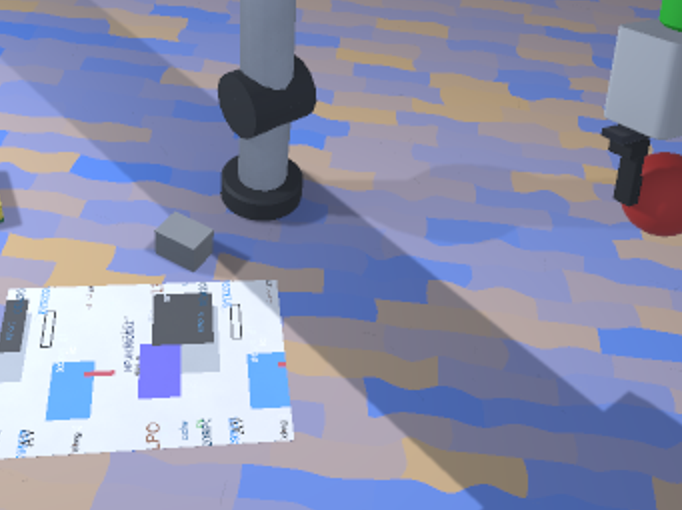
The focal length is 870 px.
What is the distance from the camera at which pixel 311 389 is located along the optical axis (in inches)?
36.11

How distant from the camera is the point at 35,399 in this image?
2.867 feet

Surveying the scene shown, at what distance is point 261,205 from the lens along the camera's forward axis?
1055 millimetres

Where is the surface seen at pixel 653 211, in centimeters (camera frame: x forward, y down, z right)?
(59.9, -3.1, 21.3)

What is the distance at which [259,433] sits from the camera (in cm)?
87.5

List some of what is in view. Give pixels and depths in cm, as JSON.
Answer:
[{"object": "block", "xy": [185, 241], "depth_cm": 99.1}]

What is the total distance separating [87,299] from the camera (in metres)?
0.967

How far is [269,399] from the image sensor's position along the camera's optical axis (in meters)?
0.903

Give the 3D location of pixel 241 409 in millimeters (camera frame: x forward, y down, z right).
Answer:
(892, 153, -101)

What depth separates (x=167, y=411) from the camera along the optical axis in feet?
2.890

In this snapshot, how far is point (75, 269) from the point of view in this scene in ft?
3.265
